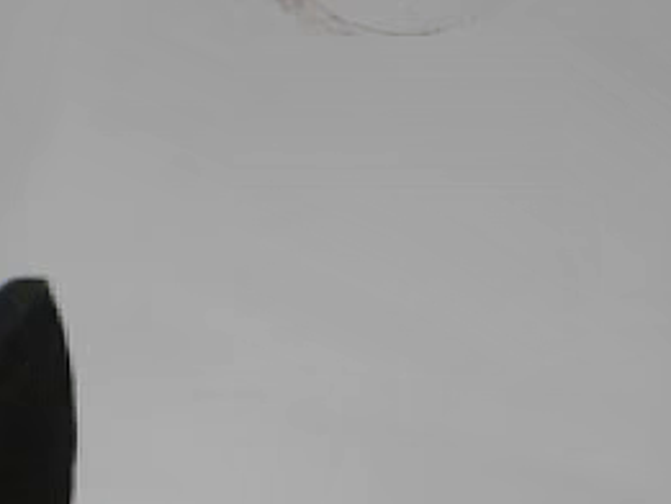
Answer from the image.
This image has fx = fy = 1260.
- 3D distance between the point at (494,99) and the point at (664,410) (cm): 12
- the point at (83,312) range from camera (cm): 38
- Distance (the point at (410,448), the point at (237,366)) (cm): 5
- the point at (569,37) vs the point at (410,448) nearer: point at (410,448)
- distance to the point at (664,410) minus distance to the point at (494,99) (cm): -6
